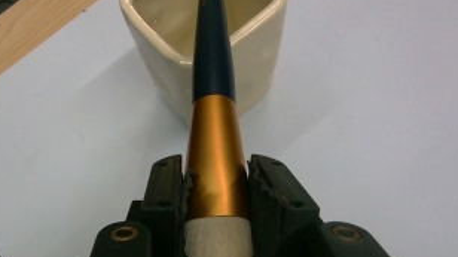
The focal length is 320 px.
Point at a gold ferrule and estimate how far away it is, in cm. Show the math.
Pixel: (214, 161)
Edge pixels: (188, 157), (243, 157)
Size in pixels = 243 - 188 = 55 px
Actual size ≈ 1.8 cm
Depth = focal length * actual size / size in pixels = 320 * 1.8 / 55 = 10.5 cm
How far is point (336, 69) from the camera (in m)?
0.28
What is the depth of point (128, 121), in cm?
29.3
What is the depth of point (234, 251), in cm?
8.7
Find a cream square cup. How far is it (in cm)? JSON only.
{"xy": [161, 14], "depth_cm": 23.1}
